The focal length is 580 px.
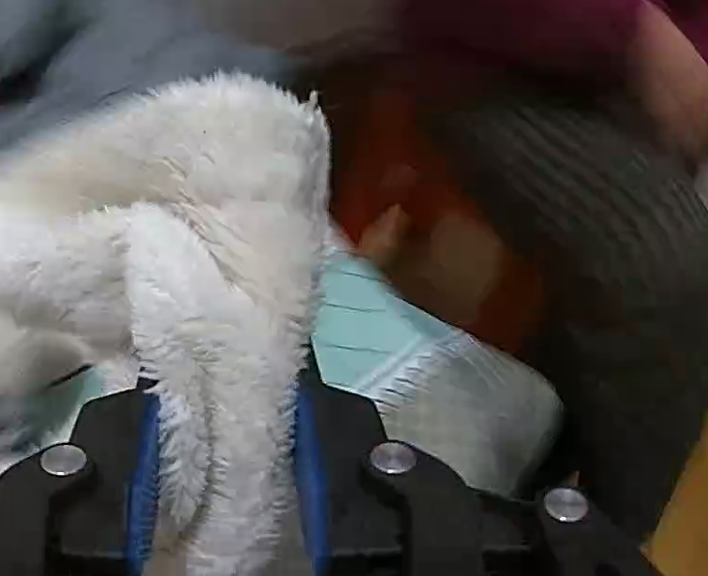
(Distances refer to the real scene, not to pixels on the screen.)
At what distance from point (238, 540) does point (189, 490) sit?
15 millimetres

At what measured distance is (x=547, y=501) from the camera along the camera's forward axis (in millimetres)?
79

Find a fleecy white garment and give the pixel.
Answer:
(221, 321)

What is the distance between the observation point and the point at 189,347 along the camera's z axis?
0.345ft

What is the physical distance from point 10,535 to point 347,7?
0.855m

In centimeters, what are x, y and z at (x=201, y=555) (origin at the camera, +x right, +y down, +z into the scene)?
(-2.7, 5.3, 10.1)

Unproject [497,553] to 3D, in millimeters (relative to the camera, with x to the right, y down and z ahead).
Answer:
(22, 38, 75)

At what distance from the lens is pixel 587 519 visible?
75 mm

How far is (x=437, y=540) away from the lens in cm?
7.0

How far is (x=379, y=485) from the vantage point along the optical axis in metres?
0.081

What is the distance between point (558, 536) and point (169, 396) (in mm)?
70

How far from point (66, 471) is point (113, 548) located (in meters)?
0.015

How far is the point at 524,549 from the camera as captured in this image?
7.5 centimetres

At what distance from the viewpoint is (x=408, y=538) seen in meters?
0.071

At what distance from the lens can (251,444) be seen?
0.102m
